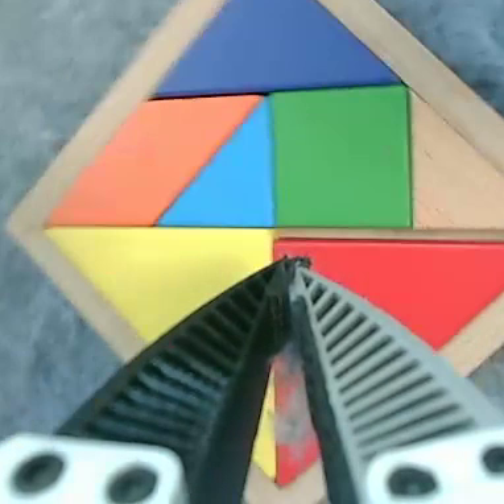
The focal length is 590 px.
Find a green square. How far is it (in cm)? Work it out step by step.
Pixel: (342, 173)
Edge pixels: (339, 88), (345, 225)
Apparent span = sqrt((345 - 339)^2 + (225 - 88)^2) = 137 px
Real span ≈ 3.5 cm
Distance from the camera = focal length * real span / apparent span = 590 * 3.5 / 137 = 15.1 cm
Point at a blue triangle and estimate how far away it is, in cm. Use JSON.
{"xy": [272, 38], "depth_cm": 15.4}
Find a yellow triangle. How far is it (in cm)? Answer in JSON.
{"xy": [157, 273], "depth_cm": 16.7}
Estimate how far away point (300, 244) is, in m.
0.155
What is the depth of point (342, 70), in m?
0.149
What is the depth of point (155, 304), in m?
0.169
